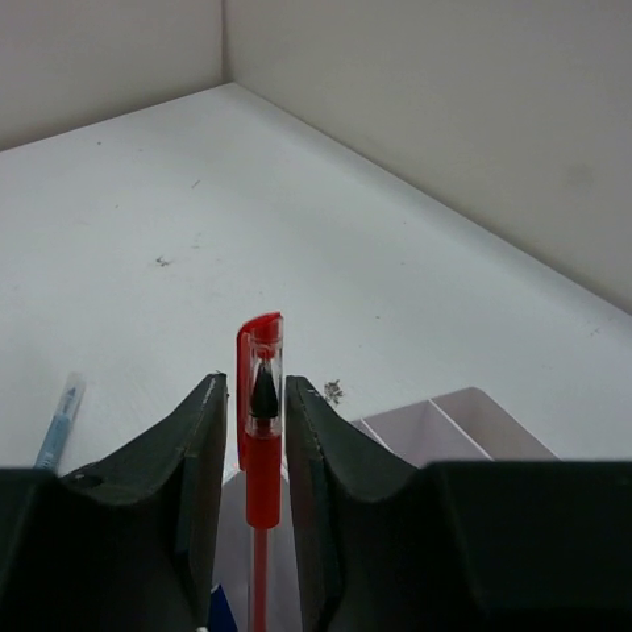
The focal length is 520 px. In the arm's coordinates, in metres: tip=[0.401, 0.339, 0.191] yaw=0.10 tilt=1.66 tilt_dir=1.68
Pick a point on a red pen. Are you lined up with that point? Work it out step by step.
Red pen: pixel (261, 487)
Going straight down, the gripper lands at: (253, 386)
Offset right in the image ≈ 0.002 m
Offset up in the image ≈ -0.026 m
Image right, in the arm's axes = (cos(yaw), sin(yaw)) = (cos(0.10), sin(0.10)) = (0.995, 0.100)
Image up, in the arm's axes = (-sin(yaw), cos(yaw)) = (-0.100, 0.995)
Move = offset right * image right + offset up * image up = 0.002 * (0.995, 0.100) + (-0.026) * (-0.100, 0.995) = (0.005, -0.026) m
Goal = tip + move = (0.401, 0.339) + (0.005, -0.026) = (0.406, 0.313) m
Distance to move = sqrt(0.005^2 + (-0.026)^2) = 0.026 m
Lined up (within 0.02 m)? 0.026 >= 0.02, so no
